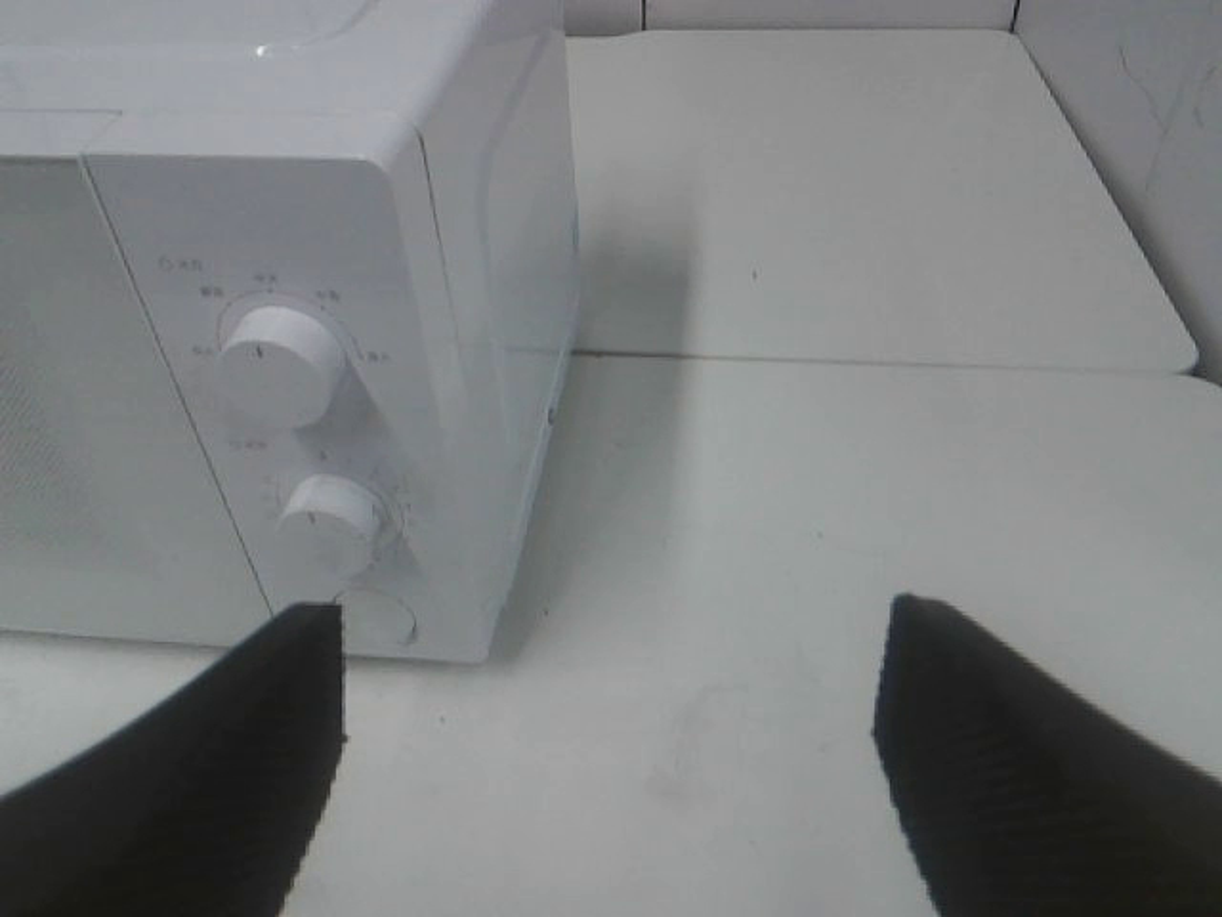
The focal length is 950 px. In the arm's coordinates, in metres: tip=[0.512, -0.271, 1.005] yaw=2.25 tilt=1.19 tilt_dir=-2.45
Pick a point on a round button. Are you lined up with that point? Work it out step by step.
Round button: at (281, 358)
Spot straight below the gripper: below the image
Error right in the image ≈ -0.103 m
Error up in the image ≈ 0.170 m
Image right, in the arm's axes = (cos(yaw), sin(yaw)) = (cos(2.25), sin(2.25)) = (-0.628, 0.778)
Image up, in the arm's axes = (-sin(yaw), cos(yaw)) = (-0.778, -0.628)
Move = error right * image right + error up * image up = -0.103 * (-0.628, 0.778) + 0.170 * (-0.778, -0.628) = (-0.068, -0.187) m
Goal = tip + move = (0.512, -0.271) + (-0.068, -0.187) = (0.444, -0.458) m
Distance to move = sqrt((-0.068)^2 + (-0.187)^2) = 0.199 m
Lined up (within 0.02 m)? 0.199 >= 0.02, so no
